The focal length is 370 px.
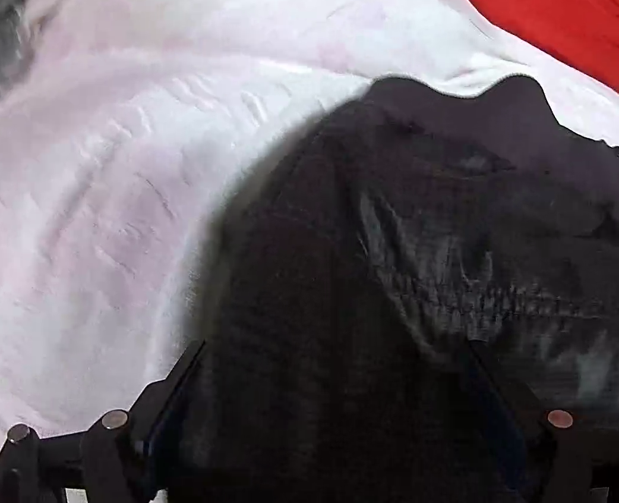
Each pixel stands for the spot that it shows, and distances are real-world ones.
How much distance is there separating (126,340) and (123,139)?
5.35 inches

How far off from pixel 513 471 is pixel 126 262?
0.183 meters

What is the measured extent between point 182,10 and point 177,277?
0.859 feet

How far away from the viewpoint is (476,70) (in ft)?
0.999

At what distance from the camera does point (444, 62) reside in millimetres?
292

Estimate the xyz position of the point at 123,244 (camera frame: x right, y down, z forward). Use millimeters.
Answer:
(-99, -4, 176)

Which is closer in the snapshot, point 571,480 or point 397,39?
point 571,480

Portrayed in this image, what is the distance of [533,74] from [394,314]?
37.3 cm

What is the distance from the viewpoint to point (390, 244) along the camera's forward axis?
128mm

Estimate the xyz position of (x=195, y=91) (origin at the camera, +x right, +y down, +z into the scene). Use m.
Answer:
(-0.087, -0.119, 0.248)

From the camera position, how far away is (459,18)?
0.959ft

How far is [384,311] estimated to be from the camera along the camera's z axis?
0.119 m

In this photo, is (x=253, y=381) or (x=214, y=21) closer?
(x=253, y=381)

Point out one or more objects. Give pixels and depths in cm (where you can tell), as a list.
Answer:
- pale bed cover [38,226]: 17.7 cm
- dark garment [454,268]

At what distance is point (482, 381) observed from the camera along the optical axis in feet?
0.288

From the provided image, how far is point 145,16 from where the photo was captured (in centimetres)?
27.2

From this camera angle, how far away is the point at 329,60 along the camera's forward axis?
0.288m

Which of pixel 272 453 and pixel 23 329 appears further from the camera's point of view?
pixel 23 329
